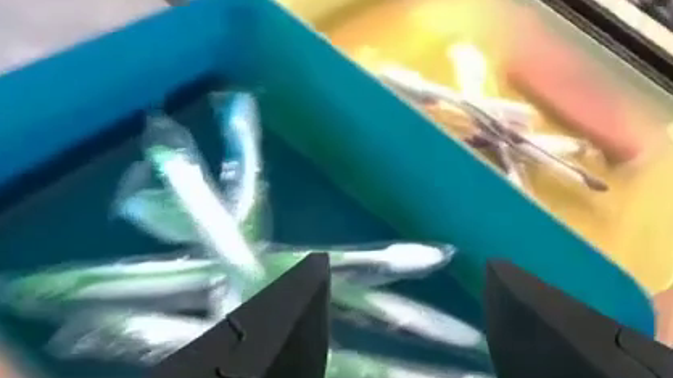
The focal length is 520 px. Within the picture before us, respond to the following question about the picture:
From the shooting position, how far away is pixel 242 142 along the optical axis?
0.25m

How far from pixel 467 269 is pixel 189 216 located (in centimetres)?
13.8

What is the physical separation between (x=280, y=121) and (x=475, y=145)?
0.419 feet

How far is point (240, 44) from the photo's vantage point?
10.90 inches

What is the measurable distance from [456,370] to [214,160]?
15.4 cm

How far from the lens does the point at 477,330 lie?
0.824 feet

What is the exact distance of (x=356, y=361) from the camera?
0.22 metres

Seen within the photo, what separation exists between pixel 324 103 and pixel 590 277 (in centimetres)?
15.2

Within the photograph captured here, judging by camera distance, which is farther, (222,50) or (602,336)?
(222,50)

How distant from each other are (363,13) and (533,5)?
0.12 meters

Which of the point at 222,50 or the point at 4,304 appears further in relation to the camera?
the point at 222,50

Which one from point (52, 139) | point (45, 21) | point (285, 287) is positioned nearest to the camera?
point (285, 287)

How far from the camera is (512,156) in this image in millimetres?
332

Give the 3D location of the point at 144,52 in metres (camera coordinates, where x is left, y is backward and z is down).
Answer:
(0.084, -0.234, -0.060)

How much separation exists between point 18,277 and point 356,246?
147 mm

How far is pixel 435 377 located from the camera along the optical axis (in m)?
0.23

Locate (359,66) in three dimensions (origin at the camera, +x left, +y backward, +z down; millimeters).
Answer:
(-11, -250, -58)

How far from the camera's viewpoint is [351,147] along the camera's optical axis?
272 millimetres

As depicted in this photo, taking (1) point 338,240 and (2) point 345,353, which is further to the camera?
(1) point 338,240

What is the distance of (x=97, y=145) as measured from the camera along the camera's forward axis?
0.24 metres

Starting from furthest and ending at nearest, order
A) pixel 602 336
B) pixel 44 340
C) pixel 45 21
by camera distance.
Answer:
pixel 45 21
pixel 44 340
pixel 602 336

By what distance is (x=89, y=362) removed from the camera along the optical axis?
195 millimetres

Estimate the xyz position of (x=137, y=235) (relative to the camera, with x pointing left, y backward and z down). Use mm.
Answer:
(86, -230, 20)
